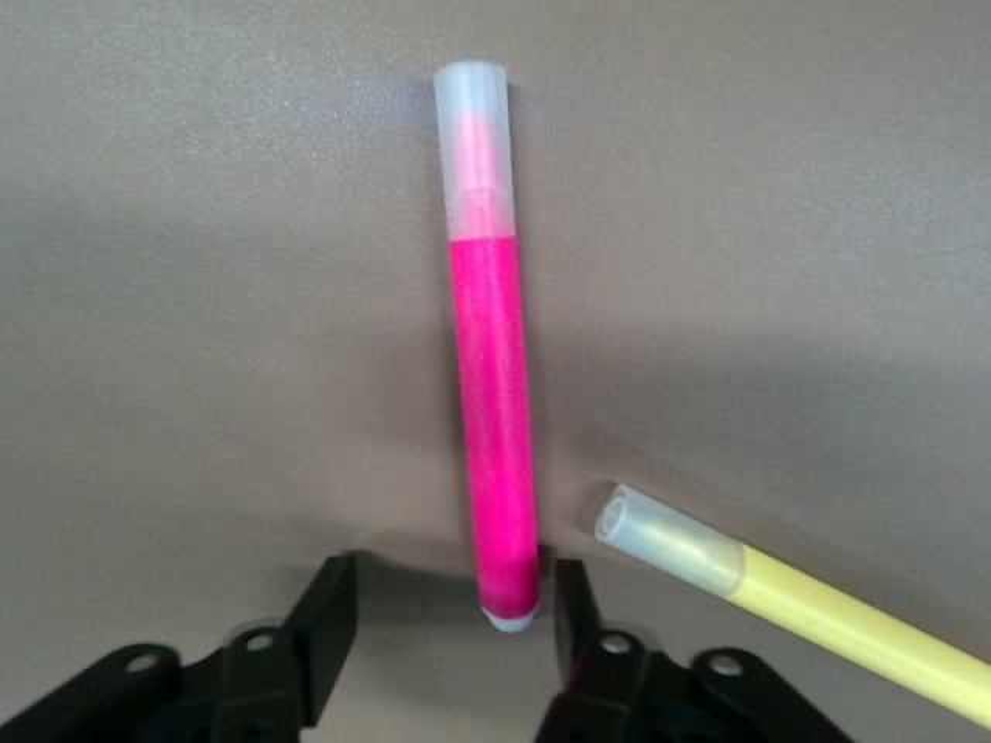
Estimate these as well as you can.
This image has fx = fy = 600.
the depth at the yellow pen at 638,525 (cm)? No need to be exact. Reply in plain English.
The yellow pen at 638,525 sits 15 centimeters from the camera.
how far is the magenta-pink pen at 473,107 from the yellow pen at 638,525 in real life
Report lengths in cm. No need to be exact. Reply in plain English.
Between the yellow pen at 638,525 and the magenta-pink pen at 473,107, the distance is 10 centimeters.
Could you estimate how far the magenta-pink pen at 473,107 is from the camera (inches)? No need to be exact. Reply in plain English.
Measured from the camera, the magenta-pink pen at 473,107 is 5 inches away.
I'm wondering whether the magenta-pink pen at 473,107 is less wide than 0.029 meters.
yes
